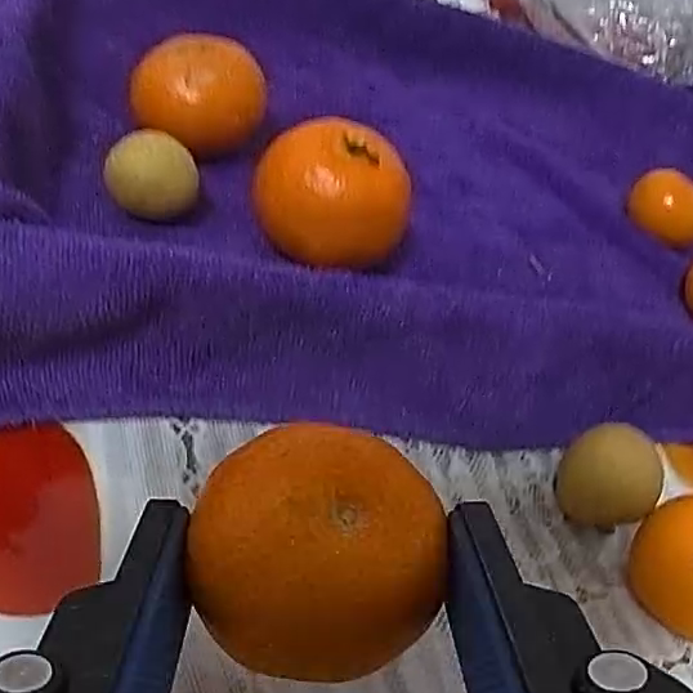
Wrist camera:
Q: Relative to the purple towel at (519, 318), how far left/right, up/down and forward/back is the large round orange mandarin at (312, 533), using the camera's directions?
a: left: 2 inches, up: 1 inch, back: 3 inches b: right: 2 inches, down: 1 inch, back: 3 inches c: right: 2 inches, up: 1 inch, back: 3 inches d: left: 2 inches, down: 1 inch, back: 3 inches
A: d
Q: To get to the large round orange mandarin, which way along the depth axis does the big orange at (332, 179) move, closer to the camera or farther from it?
a: farther b: closer
A: b
Q: Which way across the photo must the large round orange mandarin be dragged so that it reaches the small yellow-green fruit at (153, 179)? Select right or left.
a: left b: right
A: a
Q: With the small yellow-green fruit at (153, 179) as the goal, is the required motion of the big orange at (332, 179) to the left or to the right in the image?
a: right b: left
A: b
Q: Would a finger opening of 2 inches be too small for the small yellow-green fruit at (153, 179)?
a: Yes b: No
A: b
Q: The large round orange mandarin doesn't move. Which direction in the frame, up or down, does the big orange at (332, 179) have to travel to reach it?
a: down b: up
A: a
Q: Suppose the large round orange mandarin doesn't move. Would the small yellow-green fruit at (153, 179) have to travel farther from the camera or closer to the camera to reach it?
a: closer b: farther
A: a
Q: To reach the small yellow-green fruit at (153, 179), which vertical direction in the picture must the purple towel at (519, 318) travel?
a: down b: up
A: b
